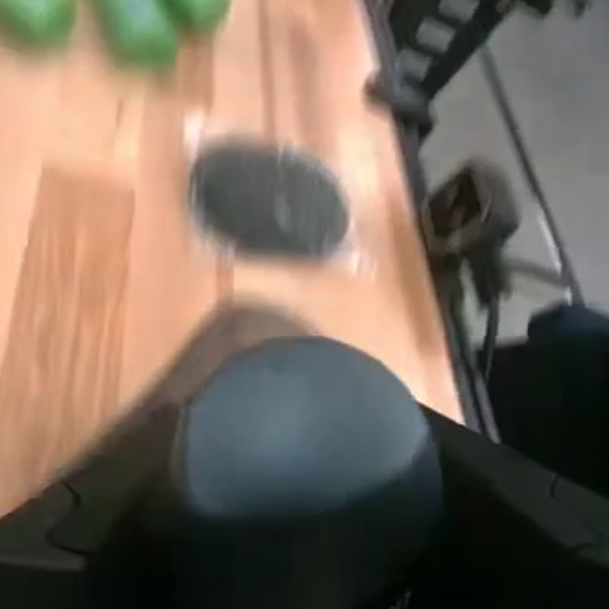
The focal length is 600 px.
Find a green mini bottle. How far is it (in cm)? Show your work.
Location: (133, 19)
Opposite edges: (104, 31), (164, 14)
Size in pixels = sqrt((164 - 104)^2 + (31 - 14)^2) = 62 px
Actual size ≈ 3.6 cm
Distance = focal length * actual size / size in pixels = 600 * 3.6 / 62 = 34.8 cm
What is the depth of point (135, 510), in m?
0.07
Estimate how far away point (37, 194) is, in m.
0.28
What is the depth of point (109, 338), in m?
0.26
